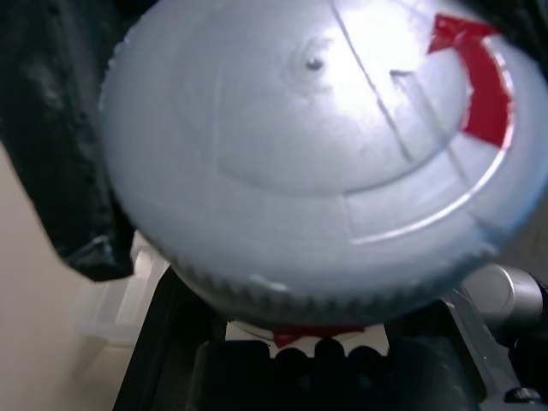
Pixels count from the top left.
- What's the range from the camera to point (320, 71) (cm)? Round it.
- The camera is 5 cm from point (320, 71).
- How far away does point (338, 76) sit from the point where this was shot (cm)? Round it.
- Point (338, 76) sits about 5 cm away.
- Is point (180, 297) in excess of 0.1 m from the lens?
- no
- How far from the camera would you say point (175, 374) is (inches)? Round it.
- 3 in.
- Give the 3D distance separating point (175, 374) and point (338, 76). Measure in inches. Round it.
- It comes to 3 in.
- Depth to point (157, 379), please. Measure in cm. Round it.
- Approximately 7 cm.
